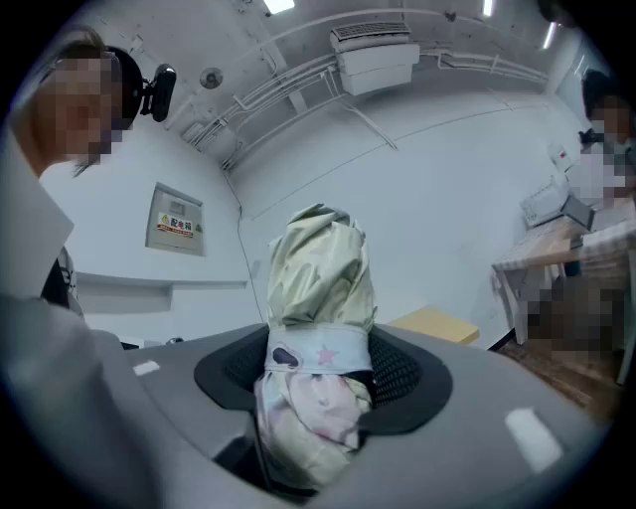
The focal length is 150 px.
[request] Is the spot at [223, 137] less than 0.77 meters from the camera? Reply YES or NO.
[reply] NO.
[request] How far from the camera would you say the spot at [189, 227] is in m?
[reply] 0.92 meters.
[request] The spot at [225, 162] vs the spot at [232, 276]: is the first one nearer the camera? Reply YES or NO.
[reply] NO.
[request] If you measured straight from the spot at [223, 137] to the spot at [225, 162] with a ruler, what would you get in m?
[reply] 0.31 meters.
[request] The spot at [370, 159] is less than 0.59 meters from camera, true? Reply YES or NO.
[reply] NO.
